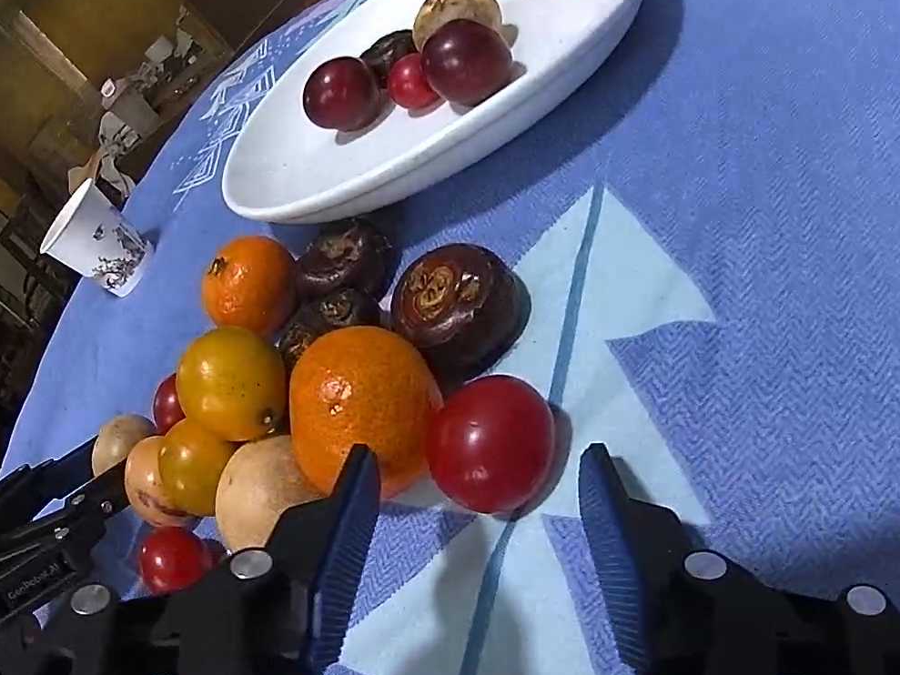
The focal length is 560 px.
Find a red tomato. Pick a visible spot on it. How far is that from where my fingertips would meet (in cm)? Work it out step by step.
Where the fingertips would meet: at (486, 471), depth: about 12.9 cm
Red tomato: at (490, 443), depth: about 12.2 cm
Forward = object depth - fingertip depth = 12.2 - 12.9 = -0.7 cm
Right of the fingertips: about 0.1 cm
Down from the fingertips: about -0.9 cm
Distance = sqrt(forward^2 + right^2 + down^2) = sqrt((-0.7)^2 + 0.1^2 + (-0.9)^2) = 1.1 cm
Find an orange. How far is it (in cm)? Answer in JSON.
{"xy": [359, 398], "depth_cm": 13.3}
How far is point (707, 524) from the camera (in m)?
0.110
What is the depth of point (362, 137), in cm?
27.5
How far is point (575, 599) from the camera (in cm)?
11.6
